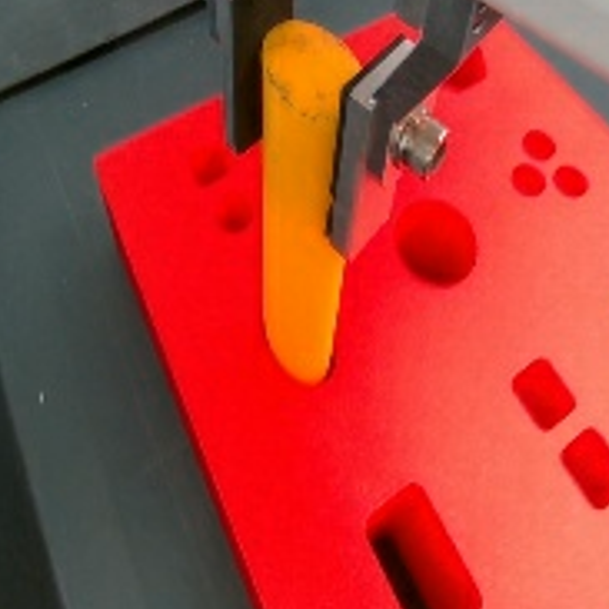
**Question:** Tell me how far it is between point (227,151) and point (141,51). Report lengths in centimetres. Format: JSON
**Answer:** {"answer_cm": 14.9}

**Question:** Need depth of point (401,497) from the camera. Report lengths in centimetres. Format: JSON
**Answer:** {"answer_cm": 19.0}

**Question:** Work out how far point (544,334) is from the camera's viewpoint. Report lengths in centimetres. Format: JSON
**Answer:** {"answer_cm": 21.5}

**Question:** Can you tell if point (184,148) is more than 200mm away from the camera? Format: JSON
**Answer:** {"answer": true}

